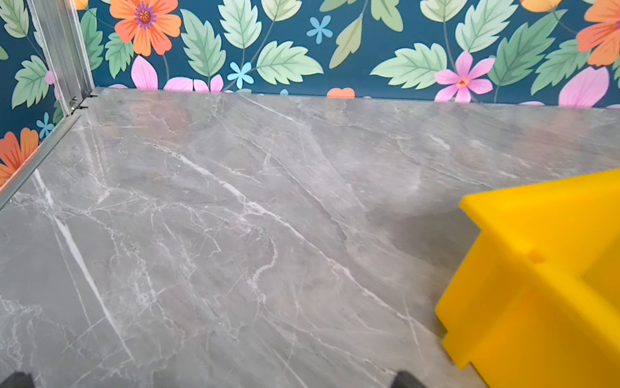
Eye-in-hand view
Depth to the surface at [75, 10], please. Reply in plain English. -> Approximately 15 in.
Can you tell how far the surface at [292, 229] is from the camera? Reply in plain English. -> Looks like 11 in.
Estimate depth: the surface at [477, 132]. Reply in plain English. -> Looks like 16 in.
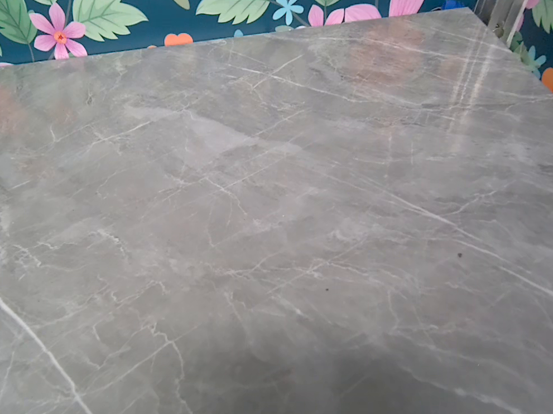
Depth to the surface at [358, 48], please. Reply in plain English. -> Approximately 15 in.
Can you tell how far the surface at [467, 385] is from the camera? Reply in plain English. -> Looks like 7 in.
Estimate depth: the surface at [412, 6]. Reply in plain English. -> Looks like 16 in.
